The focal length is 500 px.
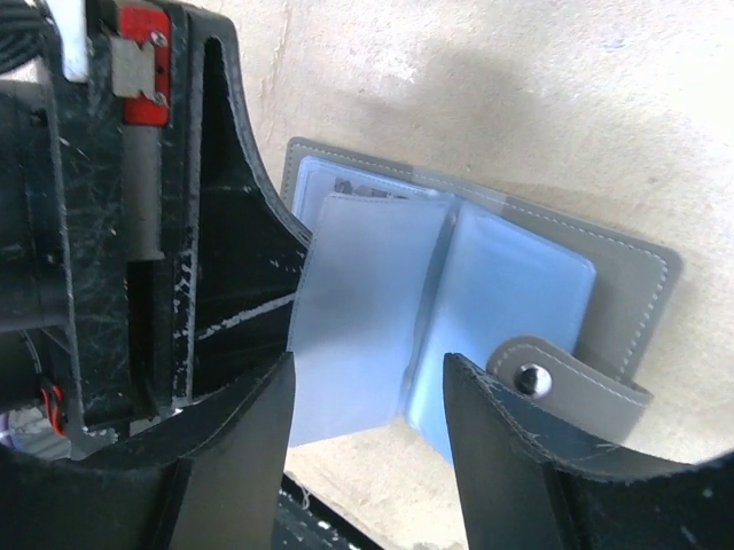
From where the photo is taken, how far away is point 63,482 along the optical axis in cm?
4.2

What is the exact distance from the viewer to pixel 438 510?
22.3 cm

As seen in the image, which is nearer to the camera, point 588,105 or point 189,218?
point 189,218

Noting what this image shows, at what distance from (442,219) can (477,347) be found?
0.05m

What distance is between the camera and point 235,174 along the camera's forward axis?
0.399ft

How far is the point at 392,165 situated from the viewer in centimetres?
20.0

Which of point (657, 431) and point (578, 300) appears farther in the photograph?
point (657, 431)

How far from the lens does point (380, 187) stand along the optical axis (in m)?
0.19

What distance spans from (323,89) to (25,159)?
5.31 inches

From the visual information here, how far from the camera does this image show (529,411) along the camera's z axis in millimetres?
94

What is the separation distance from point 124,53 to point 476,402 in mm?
91

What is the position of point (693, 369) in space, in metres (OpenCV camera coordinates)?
(0.108, 0.031, 0.162)

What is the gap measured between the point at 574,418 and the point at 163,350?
0.358 feet

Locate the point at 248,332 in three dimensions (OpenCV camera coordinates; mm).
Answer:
(-36, 18, 153)

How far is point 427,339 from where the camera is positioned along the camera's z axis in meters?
0.19

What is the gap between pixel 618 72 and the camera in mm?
156

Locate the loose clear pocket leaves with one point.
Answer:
(382, 309)

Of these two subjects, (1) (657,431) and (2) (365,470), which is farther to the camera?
(2) (365,470)
